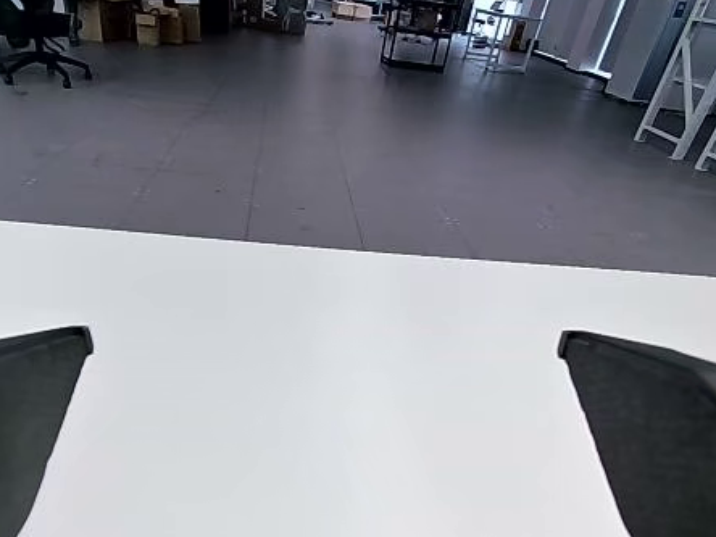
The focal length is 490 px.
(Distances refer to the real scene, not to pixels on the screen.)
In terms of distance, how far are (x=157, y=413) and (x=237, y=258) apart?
0.167 m

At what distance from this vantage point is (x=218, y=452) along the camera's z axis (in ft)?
0.723

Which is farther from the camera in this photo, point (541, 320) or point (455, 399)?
point (541, 320)

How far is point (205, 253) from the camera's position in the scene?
0.377 m

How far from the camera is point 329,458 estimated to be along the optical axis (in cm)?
22.9

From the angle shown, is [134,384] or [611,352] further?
[134,384]

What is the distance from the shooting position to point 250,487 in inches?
8.17

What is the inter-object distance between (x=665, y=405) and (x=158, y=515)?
19.0 centimetres

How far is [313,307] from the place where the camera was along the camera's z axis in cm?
33.9

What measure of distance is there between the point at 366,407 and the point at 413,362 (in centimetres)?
5.3

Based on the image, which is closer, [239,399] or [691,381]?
[691,381]

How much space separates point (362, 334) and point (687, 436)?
25.7cm

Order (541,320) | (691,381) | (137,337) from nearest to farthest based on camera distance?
(691,381) < (137,337) < (541,320)

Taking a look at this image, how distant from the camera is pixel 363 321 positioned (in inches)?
13.13

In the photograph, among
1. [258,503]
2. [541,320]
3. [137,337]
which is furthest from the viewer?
[541,320]

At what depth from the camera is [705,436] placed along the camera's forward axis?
0.210ft

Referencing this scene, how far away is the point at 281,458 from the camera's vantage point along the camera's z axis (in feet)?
0.735

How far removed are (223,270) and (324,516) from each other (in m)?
0.210

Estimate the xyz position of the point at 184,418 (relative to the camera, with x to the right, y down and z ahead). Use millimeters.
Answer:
(-86, 75, 234)

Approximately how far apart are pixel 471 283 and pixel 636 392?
333 millimetres

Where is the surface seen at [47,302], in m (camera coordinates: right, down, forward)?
(-0.194, 0.021, 0.295)

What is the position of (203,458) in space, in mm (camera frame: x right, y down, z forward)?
(-71, 88, 216)

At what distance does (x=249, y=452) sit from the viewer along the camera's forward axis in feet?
0.733
